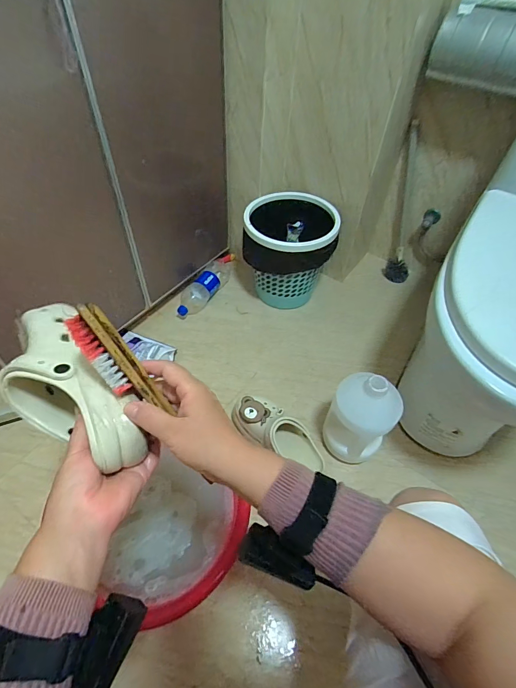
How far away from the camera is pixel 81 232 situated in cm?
75.5

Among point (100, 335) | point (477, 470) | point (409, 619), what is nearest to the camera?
point (409, 619)

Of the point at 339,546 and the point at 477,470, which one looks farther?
the point at 477,470

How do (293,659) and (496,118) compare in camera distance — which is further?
(496,118)

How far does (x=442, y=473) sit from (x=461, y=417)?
0.17m

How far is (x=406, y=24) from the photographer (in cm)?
70.3

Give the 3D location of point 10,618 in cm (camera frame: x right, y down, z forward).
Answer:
(-17.5, 19.4, 24.8)

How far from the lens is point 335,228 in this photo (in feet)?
3.10

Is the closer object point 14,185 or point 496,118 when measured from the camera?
point 14,185

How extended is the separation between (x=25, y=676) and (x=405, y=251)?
4.159 feet

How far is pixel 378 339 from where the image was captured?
1.06 meters

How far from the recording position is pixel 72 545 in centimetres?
28.6

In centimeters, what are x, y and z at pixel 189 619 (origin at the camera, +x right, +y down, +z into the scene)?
(-12.2, 49.3, 62.7)

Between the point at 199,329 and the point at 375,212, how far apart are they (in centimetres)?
69.9

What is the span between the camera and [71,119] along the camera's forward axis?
630mm

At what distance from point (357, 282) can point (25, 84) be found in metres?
0.97

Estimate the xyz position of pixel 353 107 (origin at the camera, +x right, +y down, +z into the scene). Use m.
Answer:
(0.233, -0.574, 0.849)

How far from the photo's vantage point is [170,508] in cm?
68.1

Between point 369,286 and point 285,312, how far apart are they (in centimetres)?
31.2

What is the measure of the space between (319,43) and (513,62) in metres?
0.41

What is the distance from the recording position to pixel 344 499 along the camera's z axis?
0.965 ft

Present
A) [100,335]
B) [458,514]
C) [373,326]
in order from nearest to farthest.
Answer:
[100,335] → [458,514] → [373,326]

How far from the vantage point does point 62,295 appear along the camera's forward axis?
2.550ft
